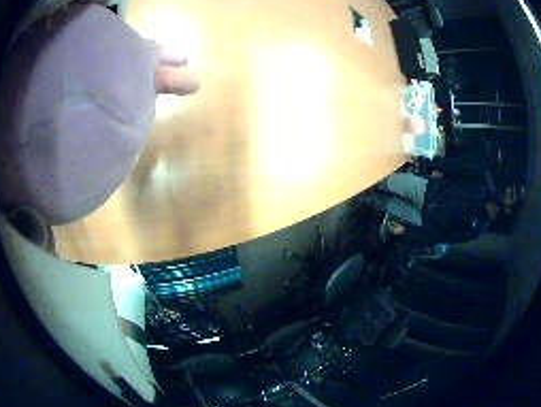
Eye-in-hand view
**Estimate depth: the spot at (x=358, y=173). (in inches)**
20.1 in.

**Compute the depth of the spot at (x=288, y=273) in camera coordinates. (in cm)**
180.3 cm.

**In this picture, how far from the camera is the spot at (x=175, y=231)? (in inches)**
10.9 in.

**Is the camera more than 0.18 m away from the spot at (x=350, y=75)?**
Yes.

